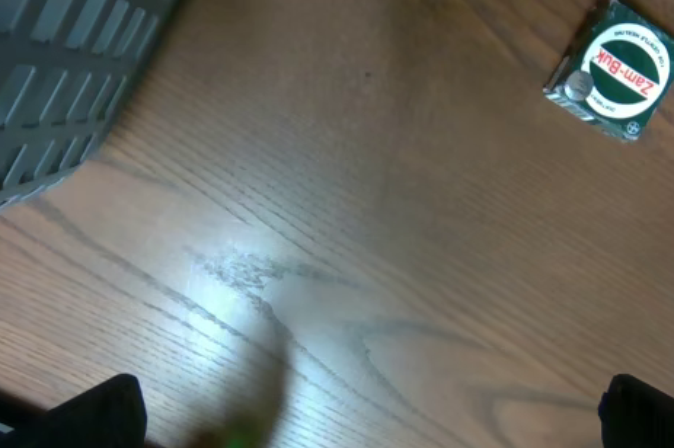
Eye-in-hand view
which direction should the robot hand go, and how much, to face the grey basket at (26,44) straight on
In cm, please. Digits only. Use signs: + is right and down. (-11.6, -6.1)
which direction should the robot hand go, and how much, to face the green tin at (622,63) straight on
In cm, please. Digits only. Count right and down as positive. (15.5, -4.1)
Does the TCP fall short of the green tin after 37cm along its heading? No.
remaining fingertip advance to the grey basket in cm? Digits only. 10.0
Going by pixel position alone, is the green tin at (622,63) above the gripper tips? Yes.
